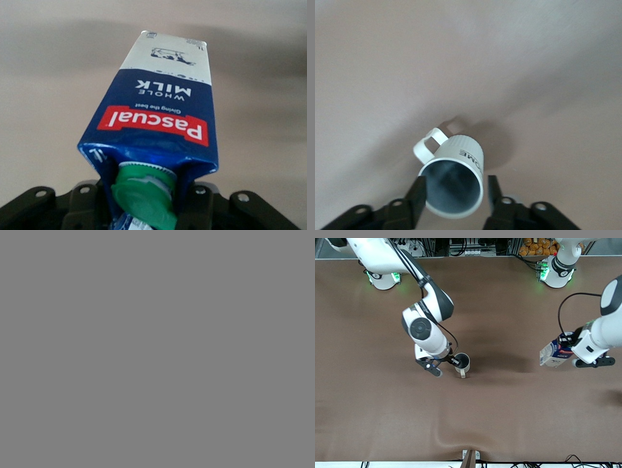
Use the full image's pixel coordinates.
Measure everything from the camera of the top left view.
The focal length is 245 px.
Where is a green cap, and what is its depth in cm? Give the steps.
Location: (142, 194)
Edge pixels: (117, 175), (172, 205)
Span in pixels = √((172 - 117)² + (205 - 175)²) = 63 px
Real span ≈ 2.9 cm
Depth = focal length · real span / span in pixels = 245 · 2.9 / 63 = 11.3 cm
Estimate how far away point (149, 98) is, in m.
0.141
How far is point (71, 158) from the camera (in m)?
0.559
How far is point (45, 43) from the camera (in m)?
0.443
